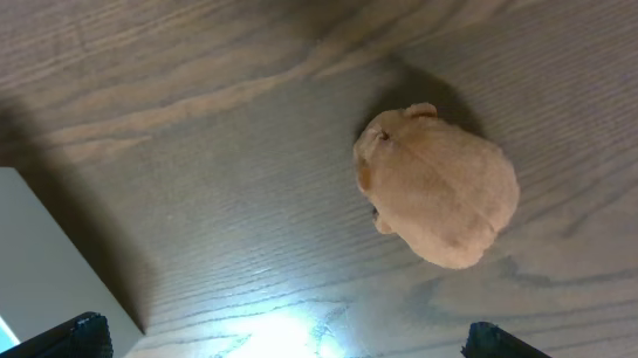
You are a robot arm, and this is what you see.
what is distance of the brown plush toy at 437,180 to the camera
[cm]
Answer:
Roughly 22.1 centimeters.
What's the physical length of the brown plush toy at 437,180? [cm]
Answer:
Roughly 10.5 centimeters.
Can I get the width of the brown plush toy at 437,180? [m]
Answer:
Roughly 0.075 meters.
